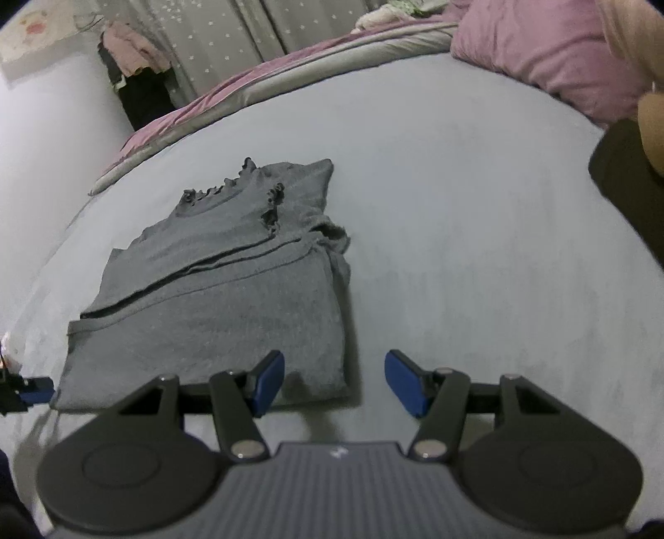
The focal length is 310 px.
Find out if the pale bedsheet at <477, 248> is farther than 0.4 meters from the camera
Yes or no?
no
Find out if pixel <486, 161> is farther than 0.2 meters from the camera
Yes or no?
yes
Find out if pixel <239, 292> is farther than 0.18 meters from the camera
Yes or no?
yes
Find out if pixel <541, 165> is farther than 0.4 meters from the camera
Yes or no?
no
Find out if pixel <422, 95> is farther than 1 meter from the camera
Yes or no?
no
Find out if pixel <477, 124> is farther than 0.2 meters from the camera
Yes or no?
yes
